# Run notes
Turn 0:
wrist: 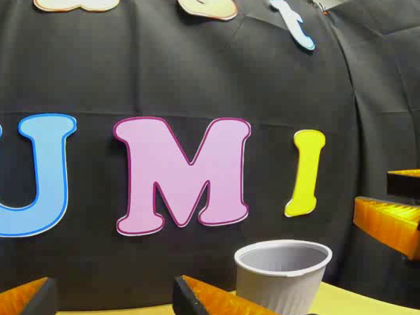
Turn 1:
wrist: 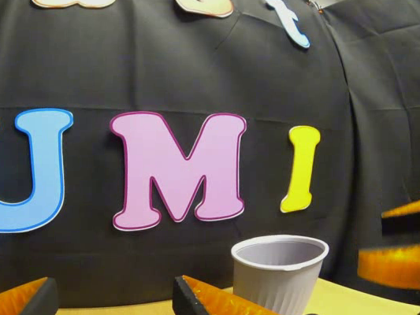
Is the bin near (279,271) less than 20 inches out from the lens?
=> Yes.
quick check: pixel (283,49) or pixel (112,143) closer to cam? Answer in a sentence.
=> Pixel (112,143) is closest.
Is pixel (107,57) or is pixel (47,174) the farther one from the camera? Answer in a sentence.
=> It's pixel (107,57).
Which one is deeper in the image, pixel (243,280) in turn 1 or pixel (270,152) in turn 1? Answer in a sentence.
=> Pixel (270,152) in turn 1 is further away.
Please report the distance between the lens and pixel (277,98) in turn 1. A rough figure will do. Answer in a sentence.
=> The camera is 27 inches from pixel (277,98) in turn 1.
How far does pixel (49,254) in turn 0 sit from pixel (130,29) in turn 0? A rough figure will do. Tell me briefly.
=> Around 24 inches.
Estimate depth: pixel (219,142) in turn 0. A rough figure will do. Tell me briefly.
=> Estimated at 23 inches.
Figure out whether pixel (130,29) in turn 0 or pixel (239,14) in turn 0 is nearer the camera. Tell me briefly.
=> Going with pixel (130,29) in turn 0.
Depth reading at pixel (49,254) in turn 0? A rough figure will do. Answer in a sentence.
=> That's 16 inches.
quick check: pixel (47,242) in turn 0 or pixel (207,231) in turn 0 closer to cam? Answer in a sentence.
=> The nearer one is pixel (47,242) in turn 0.
